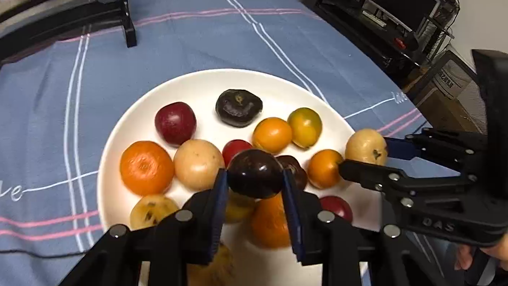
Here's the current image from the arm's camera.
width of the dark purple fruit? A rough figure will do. roughly 0.03 metres
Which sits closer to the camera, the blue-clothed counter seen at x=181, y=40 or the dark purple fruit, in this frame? the dark purple fruit
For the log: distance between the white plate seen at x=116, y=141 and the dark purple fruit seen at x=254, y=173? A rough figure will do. roughly 0.13 metres
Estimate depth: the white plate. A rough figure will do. roughly 0.16 metres
